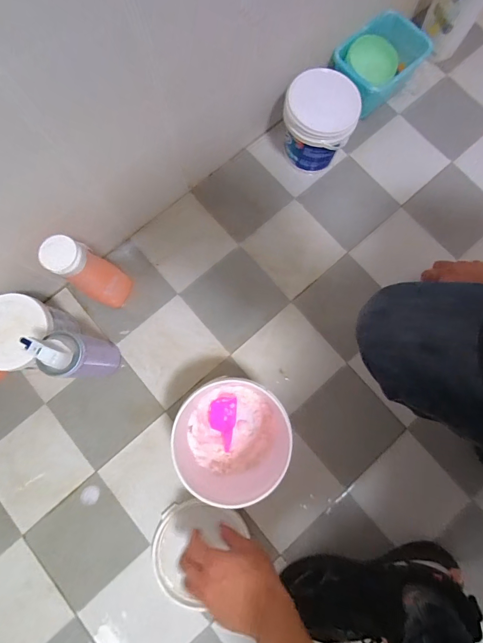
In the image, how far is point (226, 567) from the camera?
0.437 metres

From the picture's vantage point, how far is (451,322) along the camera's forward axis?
1.244 ft

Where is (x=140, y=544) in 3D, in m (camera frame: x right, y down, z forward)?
(-0.167, 0.366, 0.602)

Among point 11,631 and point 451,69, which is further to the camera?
point 451,69

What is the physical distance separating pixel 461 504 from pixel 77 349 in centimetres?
66.9

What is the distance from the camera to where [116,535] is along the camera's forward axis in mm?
607

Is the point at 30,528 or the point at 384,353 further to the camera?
the point at 30,528

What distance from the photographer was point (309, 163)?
66.5 cm

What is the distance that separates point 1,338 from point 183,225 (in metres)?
0.363

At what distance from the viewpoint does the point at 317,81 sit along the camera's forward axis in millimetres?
578

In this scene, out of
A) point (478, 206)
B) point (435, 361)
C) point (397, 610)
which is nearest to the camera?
point (435, 361)

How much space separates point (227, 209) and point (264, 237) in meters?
0.099

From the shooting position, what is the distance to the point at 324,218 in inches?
27.60

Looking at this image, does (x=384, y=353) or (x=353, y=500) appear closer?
(x=384, y=353)

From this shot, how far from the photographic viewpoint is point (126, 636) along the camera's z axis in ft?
1.933

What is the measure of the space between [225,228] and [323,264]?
0.673 ft

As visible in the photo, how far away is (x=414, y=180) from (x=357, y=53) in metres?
0.275

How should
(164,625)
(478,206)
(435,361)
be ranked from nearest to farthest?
(435,361), (164,625), (478,206)

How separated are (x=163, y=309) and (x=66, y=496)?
357 millimetres

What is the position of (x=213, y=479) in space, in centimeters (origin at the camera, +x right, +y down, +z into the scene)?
(-4.1, 23.0, 53.0)

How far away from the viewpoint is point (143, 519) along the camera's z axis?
609 mm

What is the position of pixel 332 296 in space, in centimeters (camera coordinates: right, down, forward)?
(17.3, -5.2, 65.5)

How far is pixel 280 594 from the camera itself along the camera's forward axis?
415mm
